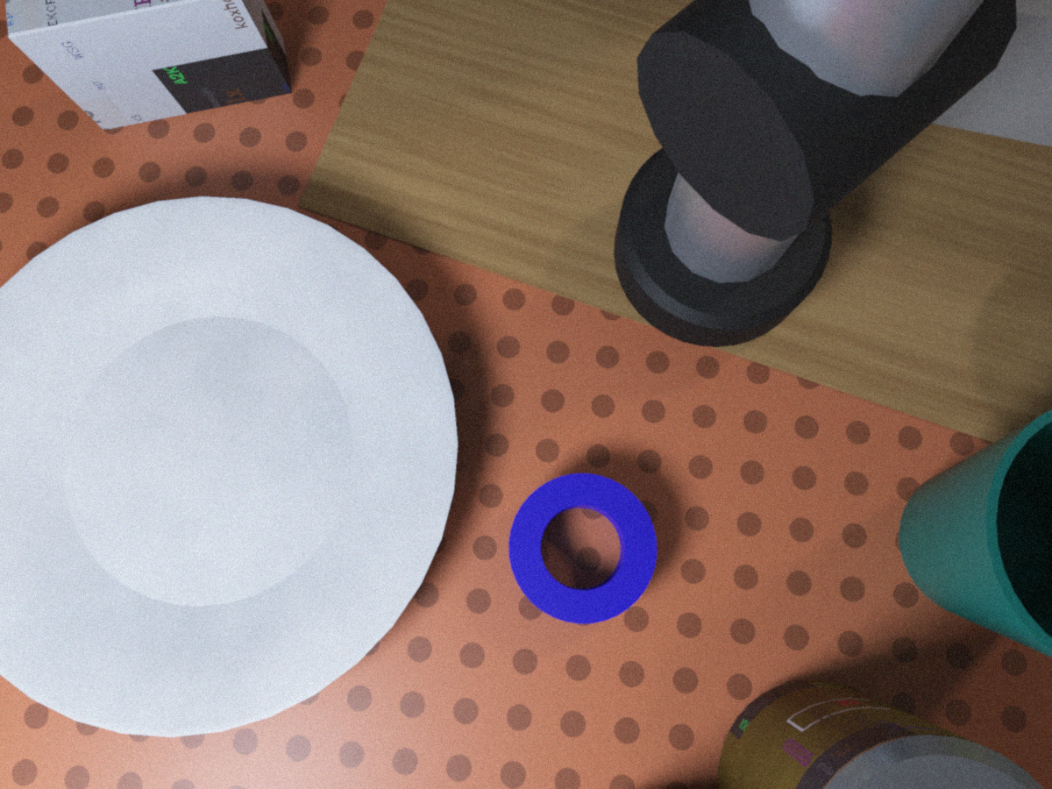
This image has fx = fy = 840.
Question: What's the distance to the plate at (210, 465) from the camera position?
Answer: 13.5 inches

Question: What's the range from the camera to the spot at pixel (377, 408)?
Answer: 13.4 inches

Question: The spot at pixel (376, 204) — depth?
Answer: 14.4 inches

Question: Can you tell how far the spot at pixel (169, 74) is from the camera?
Answer: 13.7 inches

Question: What's the depth to the spot at pixel (581, 520)?
Answer: 13.4 inches

Question: Please estimate how far the plate at (210, 465) lies from the spot at pixel (377, 408).
Answer: 2.8 inches

Question: distance from camera to the spot at pixel (164, 533)?
Answer: 13.3 inches

